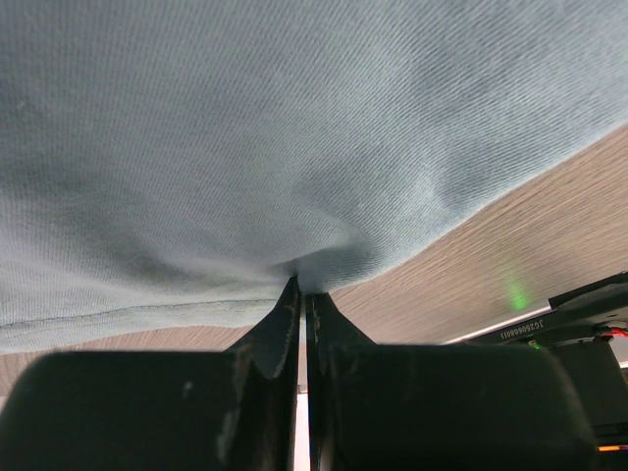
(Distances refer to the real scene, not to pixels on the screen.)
Kindly provide the distance between point x=427, y=194 and point x=77, y=258.
Answer: I get 9.7 cm.
Is point x=235, y=181 less than 21 cm from the camera? Yes or no?
Answer: Yes.
Pick the farther one: point x=77, y=258 or point x=364, y=28.
Answer: The more distant is point x=77, y=258.
Range to point x=427, y=194?
Answer: Its depth is about 10.4 cm.
